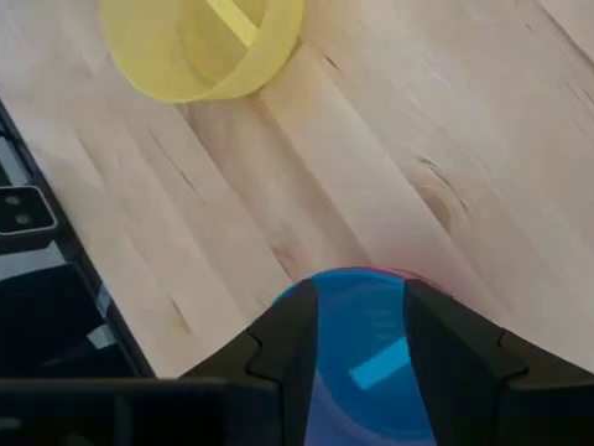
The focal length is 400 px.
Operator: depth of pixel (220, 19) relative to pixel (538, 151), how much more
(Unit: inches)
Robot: 3.0 inches.
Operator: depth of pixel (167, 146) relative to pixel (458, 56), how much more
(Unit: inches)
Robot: 3.7 inches.
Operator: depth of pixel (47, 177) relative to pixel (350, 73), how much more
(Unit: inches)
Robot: 5.3 inches.
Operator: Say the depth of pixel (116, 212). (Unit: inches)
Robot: 12.2 inches.
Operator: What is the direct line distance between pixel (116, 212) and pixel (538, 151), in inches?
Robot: 11.0 inches.
